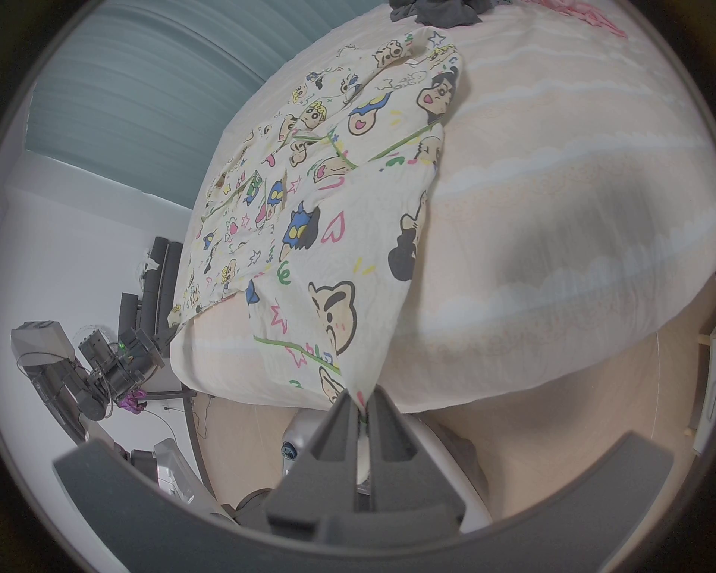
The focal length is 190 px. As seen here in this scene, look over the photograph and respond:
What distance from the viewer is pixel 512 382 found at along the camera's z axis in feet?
0.278

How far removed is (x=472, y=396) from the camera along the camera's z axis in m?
0.097

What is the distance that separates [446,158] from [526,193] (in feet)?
0.179

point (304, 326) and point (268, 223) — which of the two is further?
point (268, 223)

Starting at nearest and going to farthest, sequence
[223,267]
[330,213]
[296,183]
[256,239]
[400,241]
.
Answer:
[400,241], [330,213], [296,183], [256,239], [223,267]

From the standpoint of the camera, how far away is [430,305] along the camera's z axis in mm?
96

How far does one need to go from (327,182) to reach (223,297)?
8.02 inches

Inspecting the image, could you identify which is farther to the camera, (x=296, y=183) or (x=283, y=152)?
(x=283, y=152)

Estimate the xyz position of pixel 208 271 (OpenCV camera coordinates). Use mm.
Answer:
(-263, -27, 286)

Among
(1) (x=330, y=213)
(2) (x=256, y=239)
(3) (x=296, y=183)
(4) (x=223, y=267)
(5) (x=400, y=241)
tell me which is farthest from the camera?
(4) (x=223, y=267)

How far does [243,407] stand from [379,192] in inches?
49.77

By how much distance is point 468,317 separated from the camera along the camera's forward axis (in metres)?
0.090

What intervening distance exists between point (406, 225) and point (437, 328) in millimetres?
54

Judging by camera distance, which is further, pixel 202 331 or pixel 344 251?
pixel 202 331

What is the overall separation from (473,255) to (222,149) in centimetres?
102.8

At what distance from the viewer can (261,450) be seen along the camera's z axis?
2.455ft

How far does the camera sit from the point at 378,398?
0.070 meters

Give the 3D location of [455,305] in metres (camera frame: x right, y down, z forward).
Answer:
(0.050, 0.010, 0.093)

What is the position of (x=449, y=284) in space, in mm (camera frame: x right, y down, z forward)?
(47, -1, 94)

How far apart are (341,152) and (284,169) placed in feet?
0.293

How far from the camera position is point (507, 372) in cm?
8.4

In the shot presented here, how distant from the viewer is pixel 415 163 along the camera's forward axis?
96mm

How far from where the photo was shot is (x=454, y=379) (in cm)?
9.4
